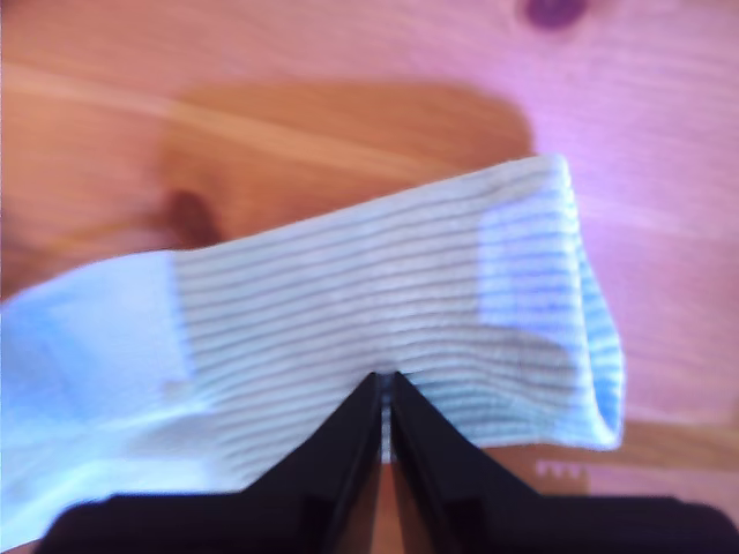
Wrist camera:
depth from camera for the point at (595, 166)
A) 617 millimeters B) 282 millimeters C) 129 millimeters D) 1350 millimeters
C
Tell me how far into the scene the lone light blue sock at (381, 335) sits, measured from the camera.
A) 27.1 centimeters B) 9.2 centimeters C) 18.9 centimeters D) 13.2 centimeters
D
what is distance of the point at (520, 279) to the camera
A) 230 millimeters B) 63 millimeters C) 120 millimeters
C
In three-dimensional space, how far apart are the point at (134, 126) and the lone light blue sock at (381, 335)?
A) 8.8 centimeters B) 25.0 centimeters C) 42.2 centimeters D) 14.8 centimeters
A
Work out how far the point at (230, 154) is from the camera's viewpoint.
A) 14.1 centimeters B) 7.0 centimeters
A
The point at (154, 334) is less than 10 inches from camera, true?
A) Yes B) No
A
